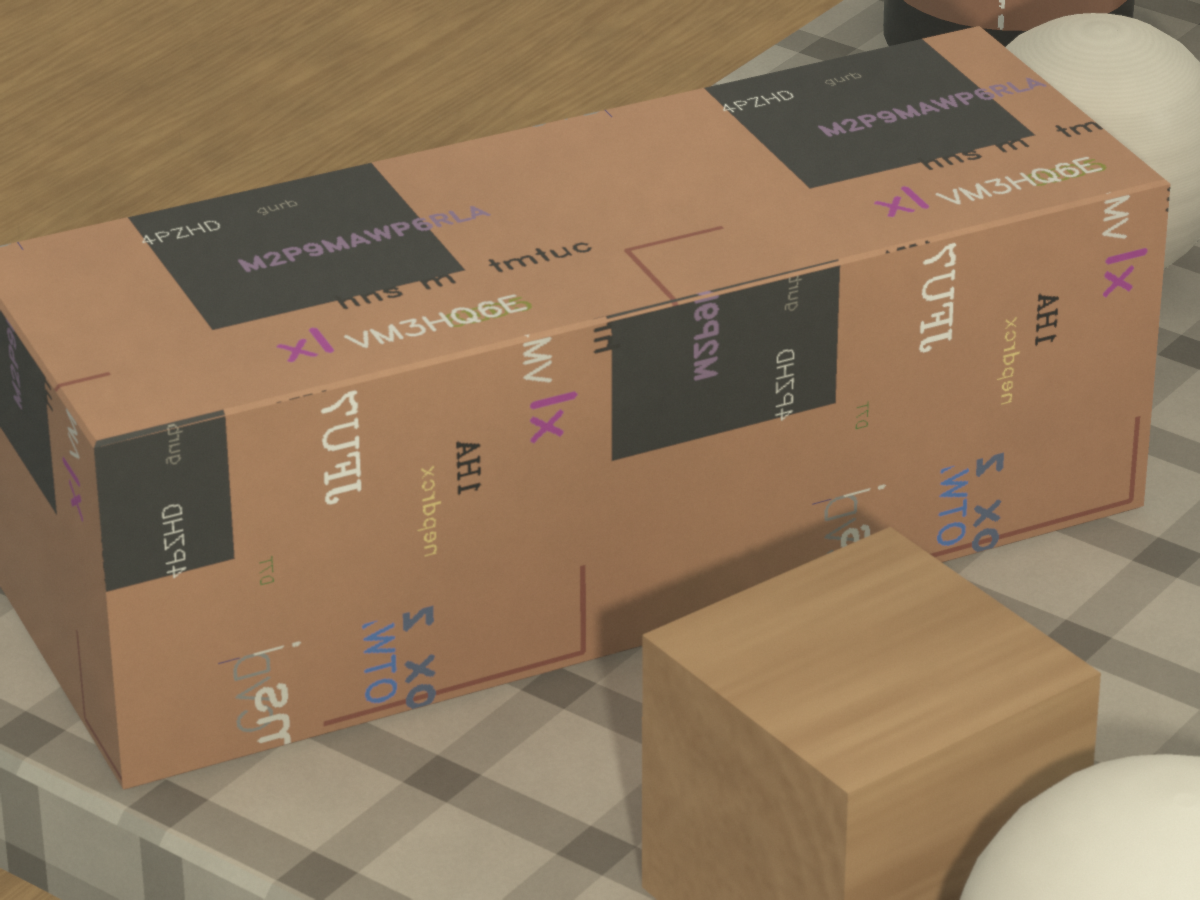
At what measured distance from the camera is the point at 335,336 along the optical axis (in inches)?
27.06

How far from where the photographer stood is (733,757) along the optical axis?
63.7cm

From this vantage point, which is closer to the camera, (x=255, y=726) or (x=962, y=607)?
(x=962, y=607)

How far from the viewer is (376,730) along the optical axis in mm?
713

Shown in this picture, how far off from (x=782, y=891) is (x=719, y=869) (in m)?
0.017

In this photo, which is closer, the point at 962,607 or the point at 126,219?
the point at 962,607

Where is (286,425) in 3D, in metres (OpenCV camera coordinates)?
(-0.053, -0.004, 0.674)

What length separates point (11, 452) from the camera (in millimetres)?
715

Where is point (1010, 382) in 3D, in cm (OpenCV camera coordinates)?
(7.5, -1.2, 74.0)

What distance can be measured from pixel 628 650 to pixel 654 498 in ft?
0.107

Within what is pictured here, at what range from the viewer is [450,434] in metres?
0.690

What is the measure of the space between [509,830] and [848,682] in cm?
8.1

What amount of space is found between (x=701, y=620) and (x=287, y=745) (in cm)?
9.6

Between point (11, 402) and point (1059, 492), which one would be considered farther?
point (1059, 492)

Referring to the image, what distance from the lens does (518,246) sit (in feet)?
2.339

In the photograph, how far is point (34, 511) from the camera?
70.9 centimetres

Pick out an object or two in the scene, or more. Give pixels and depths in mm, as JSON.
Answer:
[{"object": "cube", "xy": [850, 732], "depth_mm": 625}]

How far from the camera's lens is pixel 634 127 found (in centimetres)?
75.0
